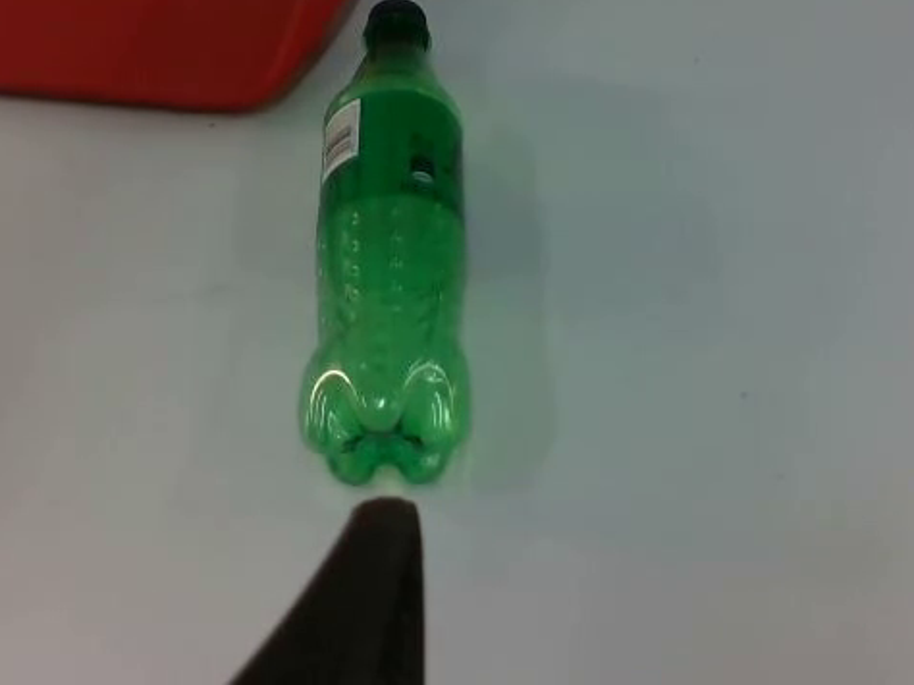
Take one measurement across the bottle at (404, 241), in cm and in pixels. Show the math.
Real size ≈ 5.7 cm
Edges: (317, 241), (463, 241)
Size in pixels = 463 - 317 = 146 px
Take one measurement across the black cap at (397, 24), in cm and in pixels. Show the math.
Real size ≈ 2.8 cm
Edges: (367, 24), (427, 24)
Size in pixels = 427 - 367 = 60 px
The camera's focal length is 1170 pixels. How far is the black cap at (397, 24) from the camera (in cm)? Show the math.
Depth = focal length · real size / size in pixels = 1170 · 2.8 / 60 = 54.6 cm
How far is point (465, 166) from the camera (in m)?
0.55
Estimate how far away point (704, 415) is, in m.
0.46
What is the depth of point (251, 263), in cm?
51.0
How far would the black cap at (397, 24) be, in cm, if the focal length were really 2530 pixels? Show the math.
Depth = focal length · real size / size in pixels = 2530 · 2.8 / 60 = 118.1 cm
